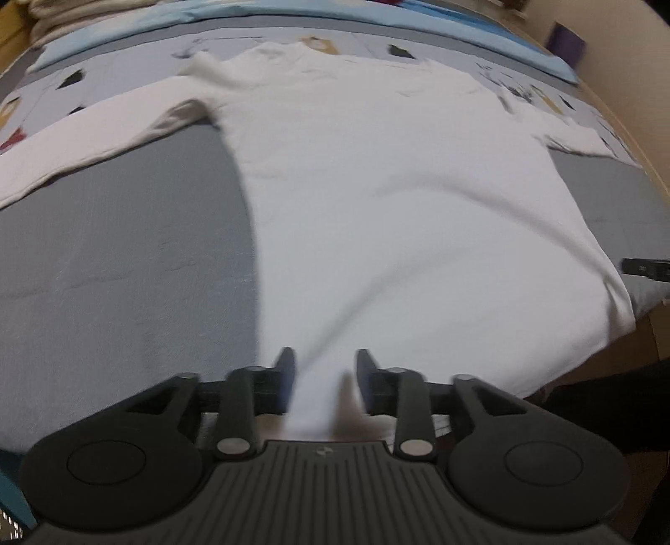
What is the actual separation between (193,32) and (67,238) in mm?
480

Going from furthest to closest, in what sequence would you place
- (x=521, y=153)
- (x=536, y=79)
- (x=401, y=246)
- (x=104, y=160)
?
(x=536, y=79), (x=521, y=153), (x=104, y=160), (x=401, y=246)

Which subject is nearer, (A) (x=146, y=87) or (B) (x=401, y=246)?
(B) (x=401, y=246)

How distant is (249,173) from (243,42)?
330 millimetres

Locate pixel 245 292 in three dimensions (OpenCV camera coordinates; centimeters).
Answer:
(-5.5, 0.8, 20.3)

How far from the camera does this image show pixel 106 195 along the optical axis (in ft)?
0.76

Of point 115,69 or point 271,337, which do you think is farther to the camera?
point 115,69

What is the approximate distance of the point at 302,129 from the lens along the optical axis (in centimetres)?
28.2

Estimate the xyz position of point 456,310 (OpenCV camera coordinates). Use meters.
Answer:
(0.091, 0.021, 0.207)

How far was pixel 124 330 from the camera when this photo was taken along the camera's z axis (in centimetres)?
18.4

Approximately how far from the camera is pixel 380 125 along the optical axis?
0.959 feet

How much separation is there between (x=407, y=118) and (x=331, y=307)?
0.785ft

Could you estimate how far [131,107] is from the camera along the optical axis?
0.29 meters

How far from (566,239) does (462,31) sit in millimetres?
645

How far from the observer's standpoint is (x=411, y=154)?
0.27 metres

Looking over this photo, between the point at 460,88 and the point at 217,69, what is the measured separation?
0.35 m

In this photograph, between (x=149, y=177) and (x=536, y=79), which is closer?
(x=149, y=177)

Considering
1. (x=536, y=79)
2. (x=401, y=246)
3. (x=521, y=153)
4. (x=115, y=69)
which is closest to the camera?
(x=401, y=246)

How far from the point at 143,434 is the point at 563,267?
0.32m

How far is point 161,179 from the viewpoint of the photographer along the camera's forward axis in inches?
9.58

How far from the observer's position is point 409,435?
6.5 centimetres

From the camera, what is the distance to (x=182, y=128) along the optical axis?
275mm

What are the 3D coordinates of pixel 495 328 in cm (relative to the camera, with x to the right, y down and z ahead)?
(12.1, 3.4, 19.9)
